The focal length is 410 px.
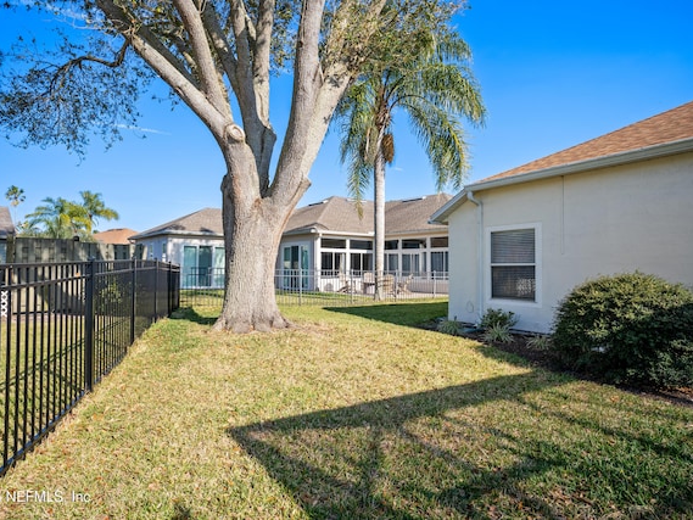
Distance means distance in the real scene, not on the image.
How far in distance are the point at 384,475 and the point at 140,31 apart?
885cm

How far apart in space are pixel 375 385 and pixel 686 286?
5.01 metres

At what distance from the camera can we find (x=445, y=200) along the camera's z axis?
24.3 metres

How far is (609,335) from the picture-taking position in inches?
205

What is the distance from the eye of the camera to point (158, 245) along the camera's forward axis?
949 inches

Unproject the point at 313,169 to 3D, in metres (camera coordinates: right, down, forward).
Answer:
(-0.71, -1.94, 8.77)

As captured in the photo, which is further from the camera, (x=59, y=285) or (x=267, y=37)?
(x=267, y=37)

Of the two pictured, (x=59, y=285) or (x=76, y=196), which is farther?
(x=76, y=196)

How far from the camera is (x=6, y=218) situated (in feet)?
61.5

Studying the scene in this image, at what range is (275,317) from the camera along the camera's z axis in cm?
825

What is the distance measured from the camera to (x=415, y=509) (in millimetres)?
2537

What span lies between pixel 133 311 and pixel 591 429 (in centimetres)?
671

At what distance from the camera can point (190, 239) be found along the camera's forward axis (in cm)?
2286

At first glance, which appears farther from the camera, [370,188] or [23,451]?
[370,188]

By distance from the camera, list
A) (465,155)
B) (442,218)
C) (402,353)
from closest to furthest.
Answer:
(402,353) → (442,218) → (465,155)

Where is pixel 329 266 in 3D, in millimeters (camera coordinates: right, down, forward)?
(-912, 321, 21845)

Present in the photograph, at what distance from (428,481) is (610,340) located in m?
3.68

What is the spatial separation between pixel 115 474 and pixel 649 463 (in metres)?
3.95

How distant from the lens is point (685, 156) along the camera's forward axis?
6.28 meters

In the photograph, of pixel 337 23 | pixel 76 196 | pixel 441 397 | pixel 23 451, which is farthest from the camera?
pixel 76 196

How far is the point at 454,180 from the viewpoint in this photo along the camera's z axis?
1483 cm

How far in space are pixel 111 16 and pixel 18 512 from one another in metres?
8.25

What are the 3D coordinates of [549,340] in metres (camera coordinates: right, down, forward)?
(3.47, 1.37, 6.96)
